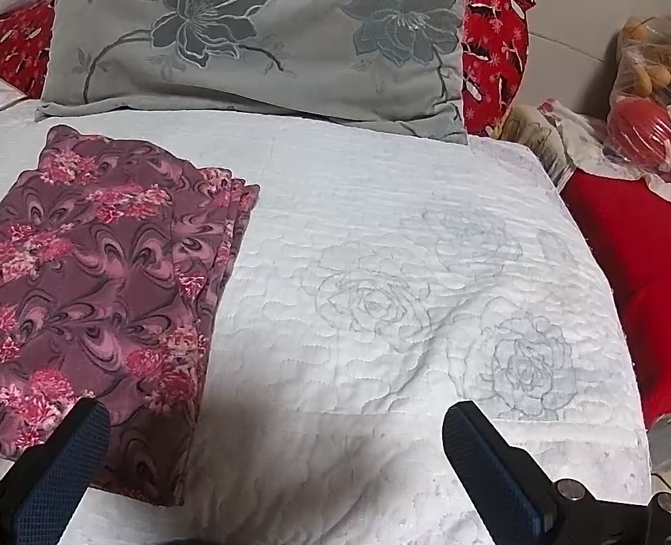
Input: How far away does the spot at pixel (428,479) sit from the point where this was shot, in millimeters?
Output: Approximately 209 mm.
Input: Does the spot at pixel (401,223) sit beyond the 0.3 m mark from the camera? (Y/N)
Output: Y
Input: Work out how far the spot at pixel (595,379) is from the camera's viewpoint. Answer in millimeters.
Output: Its depth is about 265 mm.
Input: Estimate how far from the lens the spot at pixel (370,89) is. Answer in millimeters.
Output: It's about 495 mm away.
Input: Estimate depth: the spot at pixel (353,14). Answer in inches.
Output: I'd say 17.8 in.
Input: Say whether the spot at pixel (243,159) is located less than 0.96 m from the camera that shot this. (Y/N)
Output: Y
